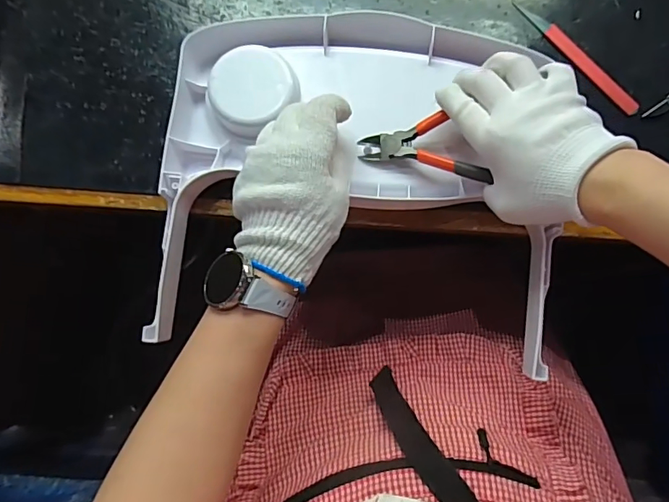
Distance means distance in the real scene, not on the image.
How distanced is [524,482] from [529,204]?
0.701 ft

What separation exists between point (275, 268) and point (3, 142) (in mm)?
296

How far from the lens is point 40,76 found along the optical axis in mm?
458

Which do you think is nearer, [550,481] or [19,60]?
[550,481]

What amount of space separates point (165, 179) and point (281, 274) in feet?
0.472

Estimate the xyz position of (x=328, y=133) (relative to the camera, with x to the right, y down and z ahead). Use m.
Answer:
(-0.003, -0.083, 0.342)

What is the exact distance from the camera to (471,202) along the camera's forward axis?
39.6 centimetres

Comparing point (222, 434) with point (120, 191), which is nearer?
point (222, 434)

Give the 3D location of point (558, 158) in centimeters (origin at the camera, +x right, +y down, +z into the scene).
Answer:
(14.8, -6.1, 30.6)

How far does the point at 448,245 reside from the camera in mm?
666

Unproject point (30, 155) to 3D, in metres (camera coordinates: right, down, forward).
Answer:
(-0.265, -0.084, 0.447)

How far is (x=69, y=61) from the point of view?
0.459 m

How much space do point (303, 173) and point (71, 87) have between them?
0.265m

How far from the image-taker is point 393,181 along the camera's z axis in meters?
0.406

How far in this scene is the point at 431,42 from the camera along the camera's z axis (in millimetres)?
408

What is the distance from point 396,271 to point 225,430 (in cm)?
40.3

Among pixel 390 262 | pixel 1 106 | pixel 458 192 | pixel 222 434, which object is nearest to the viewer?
pixel 222 434

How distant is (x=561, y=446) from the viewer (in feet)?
1.353

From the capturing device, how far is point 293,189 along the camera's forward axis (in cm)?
33.2

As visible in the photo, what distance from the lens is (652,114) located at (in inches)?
16.25

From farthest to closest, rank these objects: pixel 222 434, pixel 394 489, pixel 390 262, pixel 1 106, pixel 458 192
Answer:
pixel 390 262 > pixel 1 106 > pixel 458 192 > pixel 394 489 > pixel 222 434

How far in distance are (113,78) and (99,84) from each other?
0.044 feet

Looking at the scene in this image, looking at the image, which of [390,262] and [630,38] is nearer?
[630,38]
